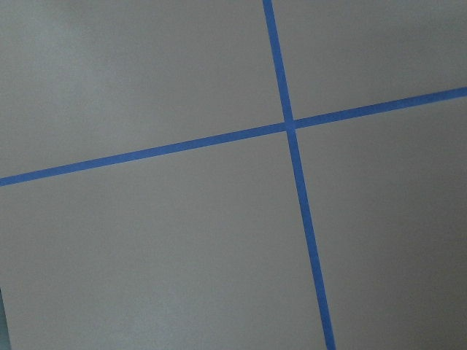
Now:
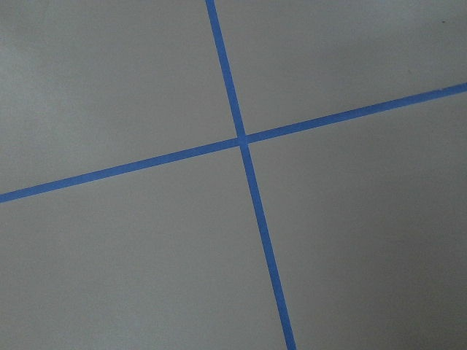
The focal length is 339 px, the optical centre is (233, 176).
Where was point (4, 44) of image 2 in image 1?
[56, 19]
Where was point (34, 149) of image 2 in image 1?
[83, 125]
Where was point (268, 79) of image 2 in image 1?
[321, 62]
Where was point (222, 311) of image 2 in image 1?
[259, 296]
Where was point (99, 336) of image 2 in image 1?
[140, 310]
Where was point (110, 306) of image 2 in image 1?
[151, 282]
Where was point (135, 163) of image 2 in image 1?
[180, 144]
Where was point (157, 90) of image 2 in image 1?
[205, 70]
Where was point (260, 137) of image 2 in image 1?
[309, 122]
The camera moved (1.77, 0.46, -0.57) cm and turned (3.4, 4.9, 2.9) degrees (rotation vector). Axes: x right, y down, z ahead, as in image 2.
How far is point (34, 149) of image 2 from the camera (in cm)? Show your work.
Match in image 1: (83, 125)
Lens distortion: small
Without the rotation = (83, 125) rotated by (-3.4, -4.9, -2.9) degrees = (46, 152)
Shift in x = 46 − 34 = 12 px
Pixels from centre = 46 − 233 = -187 px
Depth = (focal length × move right − pixels from centre × move ahead) ÷ shift = (339 × 1.77 − (-187) × (-0.57)) ÷ 12 = (600.03 − 106.59) ÷ 12 = 493.44 ÷ 12 = 41.1 cm
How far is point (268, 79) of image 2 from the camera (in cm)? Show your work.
Match in image 1: (321, 62)
Lens distortion: small
Without the rotation = (321, 62) rotated by (-3.4, -4.9, -2.9) degrees = (284, 82)
Shift in x = 284 − 268 = 16 px
Pixels from centre = 284 − 233 = 51 px
Depth = (focal length × move right − pixels from centre × move ahead) ÷ shift = (339 × 1.77 − 51 × (-0.57)) ÷ 16 = (600.03 − (-29.07)) ÷ 16 = 629.1 ÷ 16 = 39.3 cm
